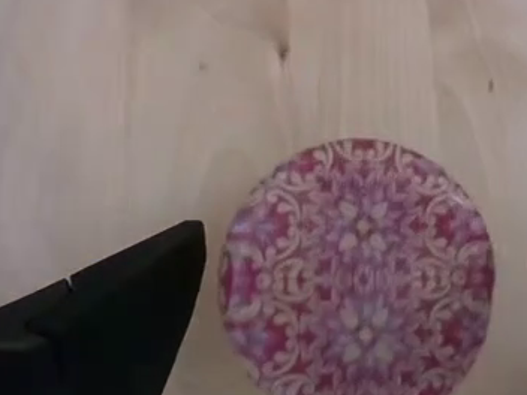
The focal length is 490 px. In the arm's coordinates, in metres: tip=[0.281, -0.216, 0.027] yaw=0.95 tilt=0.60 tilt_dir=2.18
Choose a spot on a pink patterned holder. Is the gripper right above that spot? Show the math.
Pink patterned holder: pixel (357, 280)
Where the gripper would land: (359, 245)
Error right in the image ≈ -0.001 m
Error up in the image ≈ -0.008 m
Image right, in the arm's axes = (cos(yaw), sin(yaw)) = (cos(0.95), sin(0.95)) = (0.582, 0.813)
Image up, in the arm's axes = (-sin(yaw), cos(yaw)) = (-0.813, 0.582)
Move = error right × image right + error up × image up = -0.001 × (0.582, 0.813) + (-0.008) × (-0.813, 0.582) = (0.006, -0.005) m
New position = tip + move = (0.281, -0.216) + (0.006, -0.005) = (0.287, -0.221) m
Distance to move = √(0.006² + (-0.005)²) = 0.008 m
Lined up (within 0.02 m)? 0.008 < 0.02, so yes
